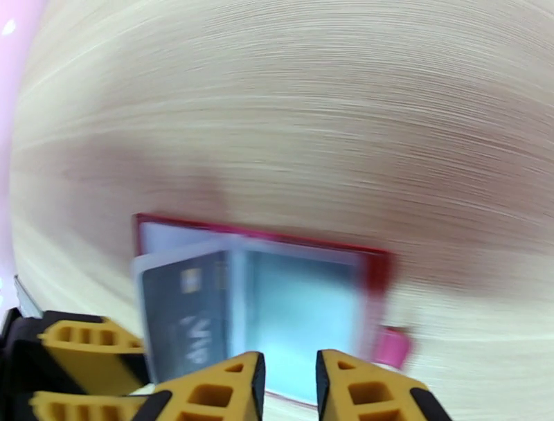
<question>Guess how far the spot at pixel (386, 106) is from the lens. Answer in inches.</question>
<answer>Roughly 4.6 inches from the viewpoint.</answer>
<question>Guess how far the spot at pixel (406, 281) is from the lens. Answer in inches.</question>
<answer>Roughly 4.9 inches from the viewpoint.</answer>
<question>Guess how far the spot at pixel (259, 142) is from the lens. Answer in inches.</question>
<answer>Roughly 5.6 inches from the viewpoint.</answer>
